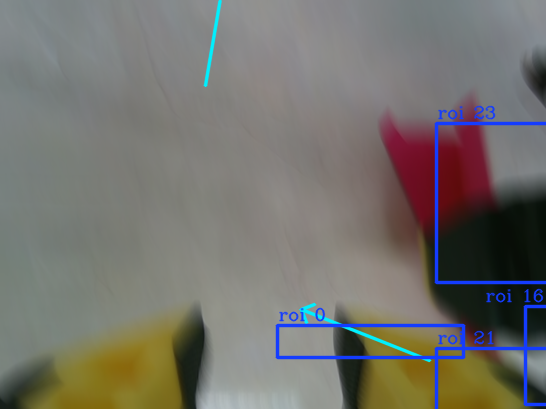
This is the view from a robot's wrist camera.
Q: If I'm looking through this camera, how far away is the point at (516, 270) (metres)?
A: That's 0.139 m.
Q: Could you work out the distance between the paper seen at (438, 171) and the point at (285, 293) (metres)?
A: Best guess: 0.149 m.
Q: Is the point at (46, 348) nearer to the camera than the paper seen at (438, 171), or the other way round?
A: That would be the point at (46, 348).
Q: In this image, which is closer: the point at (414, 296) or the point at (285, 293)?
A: The point at (285, 293) is closest.
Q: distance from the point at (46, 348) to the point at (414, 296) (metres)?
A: Roughly 0.209 m in a straight line.
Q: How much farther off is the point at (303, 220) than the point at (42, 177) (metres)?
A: Roughly 0.052 m.
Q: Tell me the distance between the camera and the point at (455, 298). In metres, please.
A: Approximately 0.160 m.
